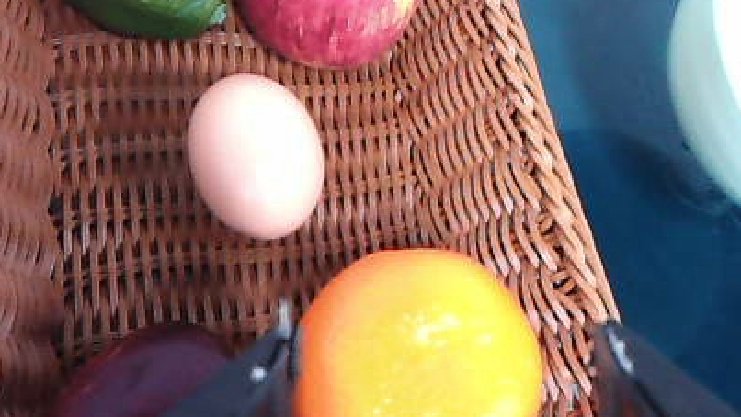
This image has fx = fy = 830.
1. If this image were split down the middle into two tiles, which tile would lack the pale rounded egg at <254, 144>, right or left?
right
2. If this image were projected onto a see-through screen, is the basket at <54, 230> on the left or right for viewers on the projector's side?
left
